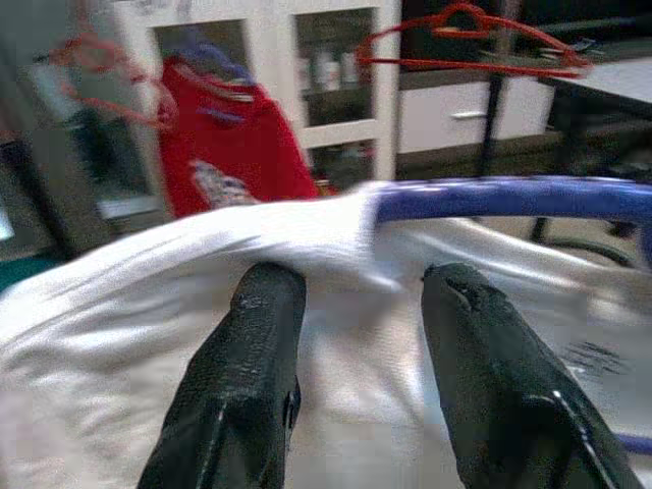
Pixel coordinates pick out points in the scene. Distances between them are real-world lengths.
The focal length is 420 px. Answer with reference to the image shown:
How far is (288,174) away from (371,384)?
0.458 meters

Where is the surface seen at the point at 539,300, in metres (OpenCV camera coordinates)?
(0.059, 0.015, 0.116)

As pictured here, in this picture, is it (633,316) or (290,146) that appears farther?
(290,146)

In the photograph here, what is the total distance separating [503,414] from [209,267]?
6.6 cm

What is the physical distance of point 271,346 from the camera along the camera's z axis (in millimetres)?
66

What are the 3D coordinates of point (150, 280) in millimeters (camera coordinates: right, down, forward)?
(-42, 8, 98)

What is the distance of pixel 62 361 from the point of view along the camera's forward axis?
103mm

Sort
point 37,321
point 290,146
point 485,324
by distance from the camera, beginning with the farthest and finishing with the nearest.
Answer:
point 290,146, point 37,321, point 485,324

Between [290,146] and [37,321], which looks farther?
[290,146]

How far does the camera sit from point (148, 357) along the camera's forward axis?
0.351ft

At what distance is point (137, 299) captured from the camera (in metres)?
0.100

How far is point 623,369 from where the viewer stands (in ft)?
0.376

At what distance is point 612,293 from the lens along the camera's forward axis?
0.111m

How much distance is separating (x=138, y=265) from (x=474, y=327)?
0.246 feet

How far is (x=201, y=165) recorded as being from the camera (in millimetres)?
626

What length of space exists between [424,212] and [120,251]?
0.239 feet

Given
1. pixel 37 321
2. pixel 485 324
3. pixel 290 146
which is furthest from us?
pixel 290 146

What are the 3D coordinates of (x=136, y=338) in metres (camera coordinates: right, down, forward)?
(-0.048, 0.023, 0.104)

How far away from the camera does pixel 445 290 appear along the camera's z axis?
8.4 cm

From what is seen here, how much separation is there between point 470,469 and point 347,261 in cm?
4.4

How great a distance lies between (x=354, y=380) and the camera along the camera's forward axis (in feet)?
0.372

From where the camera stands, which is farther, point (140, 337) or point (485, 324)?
point (140, 337)

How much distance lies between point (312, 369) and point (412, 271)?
3.8cm
